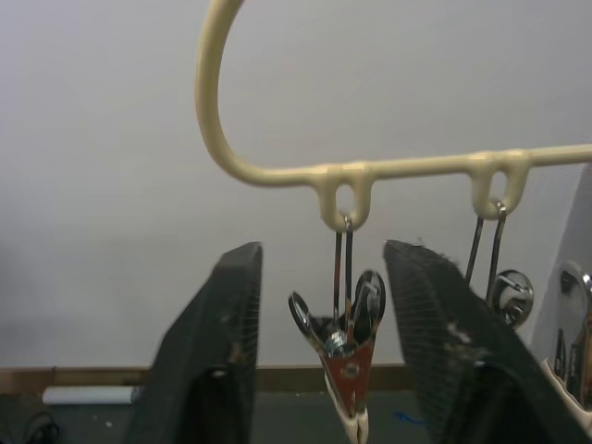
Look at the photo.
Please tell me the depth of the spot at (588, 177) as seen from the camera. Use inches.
29.1 in
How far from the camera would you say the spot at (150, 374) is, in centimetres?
6.2 cm
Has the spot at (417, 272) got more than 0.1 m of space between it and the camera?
No
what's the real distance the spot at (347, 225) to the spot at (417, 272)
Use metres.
0.062 m
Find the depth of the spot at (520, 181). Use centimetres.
15.6 cm
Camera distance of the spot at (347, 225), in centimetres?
14.2 cm
